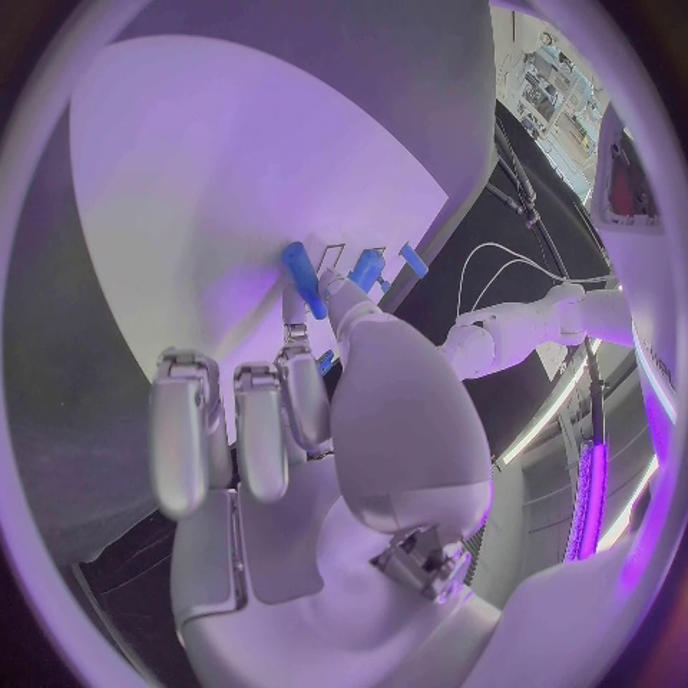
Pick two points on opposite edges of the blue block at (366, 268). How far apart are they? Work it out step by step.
Physical span ≈ 2.0 cm
Opposite edges: (357, 263), (379, 276)
Span in pixels = √((379 - 357)² + (276 - 263)²) = 26 px
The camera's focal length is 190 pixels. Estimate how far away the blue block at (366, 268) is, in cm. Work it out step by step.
Depth = focal length · physical span / span in pixels = 190 · 2.0 / 26 = 14.6 cm
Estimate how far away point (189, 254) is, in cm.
6.2
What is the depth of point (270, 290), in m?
0.119
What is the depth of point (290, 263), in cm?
10.2
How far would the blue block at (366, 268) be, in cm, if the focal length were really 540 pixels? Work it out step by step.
Depth = focal length · physical span / span in pixels = 540 · 2.0 / 26 = 41.5 cm
